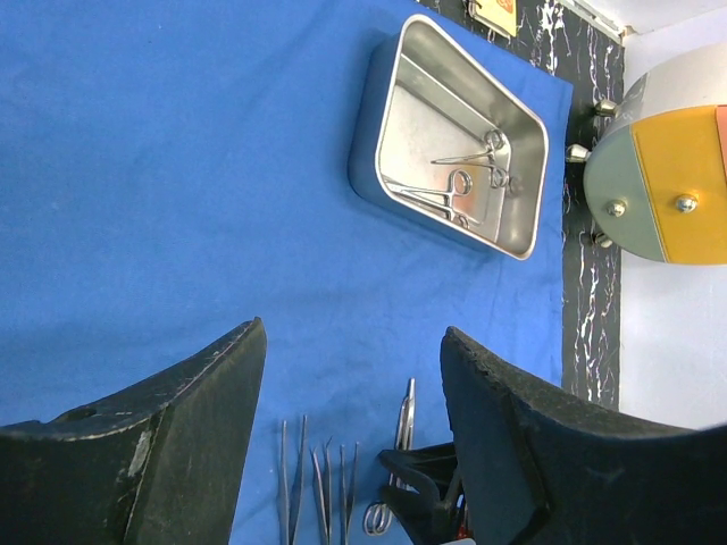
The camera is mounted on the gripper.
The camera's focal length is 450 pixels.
Is the point at 649,249 in front of the point at 258,526, as seen from the camera? Yes or no? no
How far away from the viewer does the point at 699,93 sit in millimeters? 492
What's the distance from my viewpoint to the point at 21,260 in millimeters? 235
Is the point at 552,90 more distant from the camera than 900 mm? Yes or no? no
